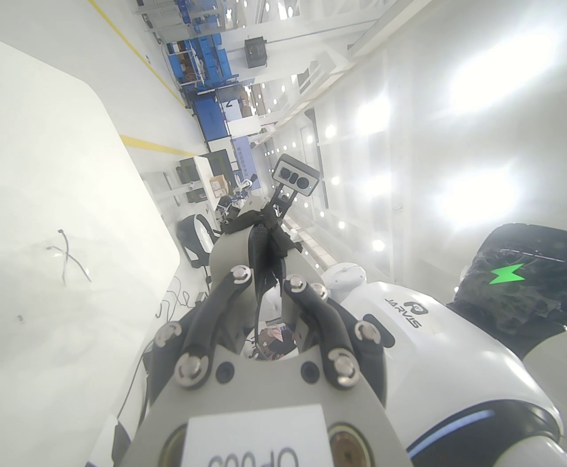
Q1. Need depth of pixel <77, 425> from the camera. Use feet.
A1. 0.9

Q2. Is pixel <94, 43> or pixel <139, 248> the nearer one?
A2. pixel <139, 248>

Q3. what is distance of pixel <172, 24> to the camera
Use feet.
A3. 12.3

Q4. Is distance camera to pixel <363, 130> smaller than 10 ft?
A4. no

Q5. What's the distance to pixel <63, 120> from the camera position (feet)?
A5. 1.4

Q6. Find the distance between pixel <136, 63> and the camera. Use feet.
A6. 9.0

